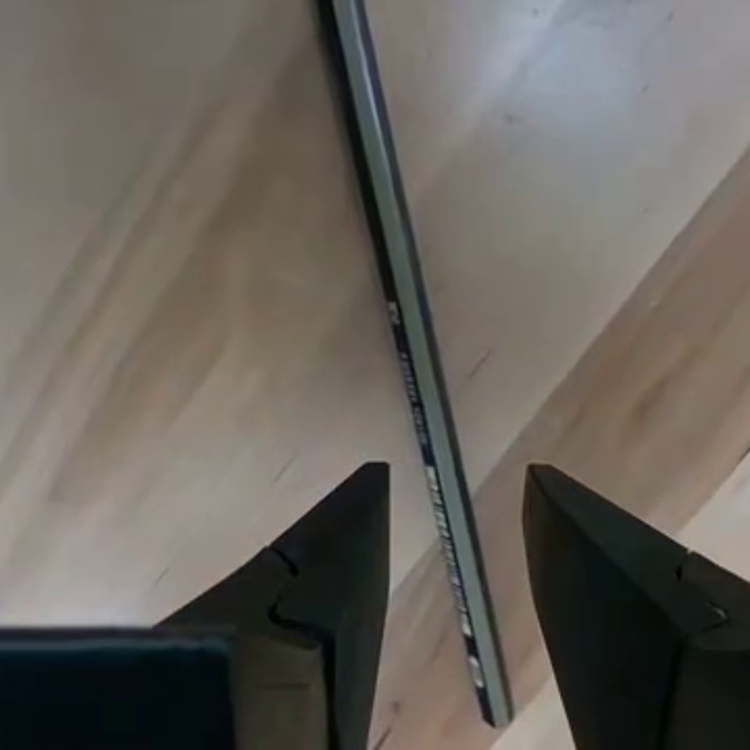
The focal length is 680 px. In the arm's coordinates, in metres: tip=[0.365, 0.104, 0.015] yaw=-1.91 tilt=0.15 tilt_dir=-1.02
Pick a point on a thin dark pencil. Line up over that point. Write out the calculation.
Thin dark pencil: pixel (407, 355)
Where the gripper would land: (445, 444)
Gap right in the image ≈ -0.008 m
Gap up in the image ≈ 0.019 m
Image right, in the arm's axes = (cos(yaw), sin(yaw)) = (cos(-1.91), sin(-1.91)) = (-0.333, -0.943)
Image up, in the arm's axes = (-sin(yaw), cos(yaw)) = (0.943, -0.333)
Move = gap right × image right + gap up × image up = -0.008 × (-0.333, -0.943) + 0.019 × (0.943, -0.333) = (0.021, 0.001) m
New position = tip + move = (0.365, 0.104) + (0.021, 0.001) = (0.386, 0.105) m
Length of the move = √(0.021² + 0.001²) = 0.021 m
Lined up already (within 0.02 m)? 0.021 ≥ 0.02, so no
